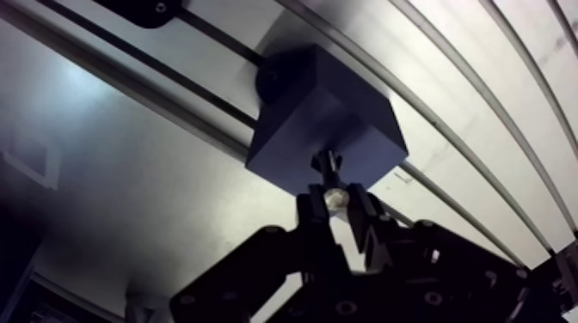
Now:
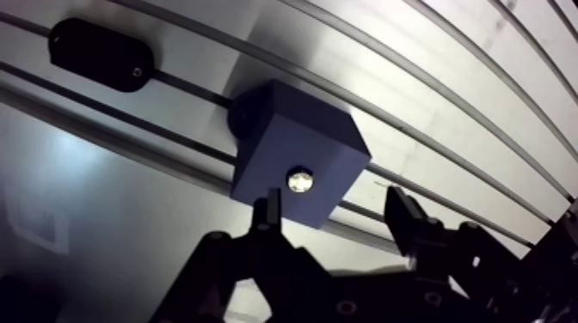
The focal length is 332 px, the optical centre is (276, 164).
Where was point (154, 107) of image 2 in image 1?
[174, 49]
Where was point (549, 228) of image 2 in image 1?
[548, 257]
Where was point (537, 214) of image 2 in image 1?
[541, 240]
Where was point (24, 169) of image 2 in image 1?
[22, 96]
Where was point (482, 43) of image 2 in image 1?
[538, 57]
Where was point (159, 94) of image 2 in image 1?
[182, 35]
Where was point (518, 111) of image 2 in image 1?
[553, 135]
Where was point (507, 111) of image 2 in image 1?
[544, 133]
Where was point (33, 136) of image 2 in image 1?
[36, 61]
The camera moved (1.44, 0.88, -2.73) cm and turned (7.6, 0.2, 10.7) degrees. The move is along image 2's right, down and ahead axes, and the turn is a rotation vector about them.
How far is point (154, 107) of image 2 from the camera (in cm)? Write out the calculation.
Same point in image 1: (174, 49)
Lens distortion: too large to triangulate
Estimated depth ≈ 27.0 cm
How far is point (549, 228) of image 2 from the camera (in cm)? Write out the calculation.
Same point in image 1: (548, 257)
Lens distortion: too large to triangulate
Estimated depth ≈ 37.9 cm
